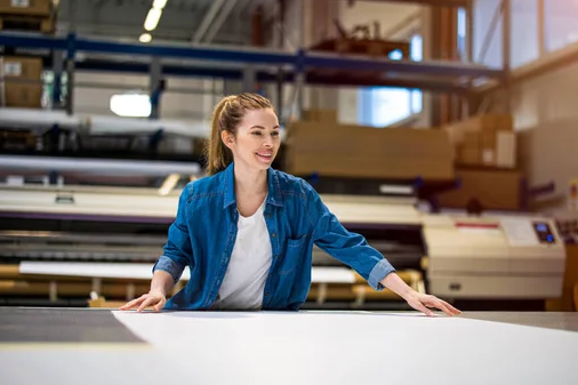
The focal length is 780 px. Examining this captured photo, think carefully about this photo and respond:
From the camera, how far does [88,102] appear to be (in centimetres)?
1463

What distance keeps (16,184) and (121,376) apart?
343 centimetres

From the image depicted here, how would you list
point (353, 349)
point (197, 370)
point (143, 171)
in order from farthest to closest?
1. point (143, 171)
2. point (353, 349)
3. point (197, 370)

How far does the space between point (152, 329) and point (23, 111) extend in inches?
131

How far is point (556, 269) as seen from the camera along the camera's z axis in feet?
14.1

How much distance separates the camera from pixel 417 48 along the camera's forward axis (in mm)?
8626

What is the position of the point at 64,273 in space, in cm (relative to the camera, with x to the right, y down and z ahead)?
(-110, 40, 383)

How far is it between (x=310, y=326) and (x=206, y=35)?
12484 millimetres

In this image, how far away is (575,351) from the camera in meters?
1.27

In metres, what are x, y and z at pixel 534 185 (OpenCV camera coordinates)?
(1.74, -0.05, 5.46)

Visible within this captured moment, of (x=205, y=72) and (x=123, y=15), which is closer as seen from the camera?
(x=205, y=72)

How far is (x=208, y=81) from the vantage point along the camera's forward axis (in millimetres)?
15456

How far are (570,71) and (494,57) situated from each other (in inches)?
72.7

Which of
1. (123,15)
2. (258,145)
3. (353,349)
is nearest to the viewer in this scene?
(353,349)

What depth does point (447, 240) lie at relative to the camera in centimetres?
420

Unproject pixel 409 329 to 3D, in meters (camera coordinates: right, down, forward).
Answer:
(0.24, 0.27, 1.54)

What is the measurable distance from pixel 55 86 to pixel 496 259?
2.80m

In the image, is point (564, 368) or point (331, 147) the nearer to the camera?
point (564, 368)

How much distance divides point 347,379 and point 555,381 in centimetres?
29

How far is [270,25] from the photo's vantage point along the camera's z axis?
12.6 meters

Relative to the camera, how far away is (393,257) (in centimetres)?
419

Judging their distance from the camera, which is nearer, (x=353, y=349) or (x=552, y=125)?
(x=353, y=349)

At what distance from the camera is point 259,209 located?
2.03m
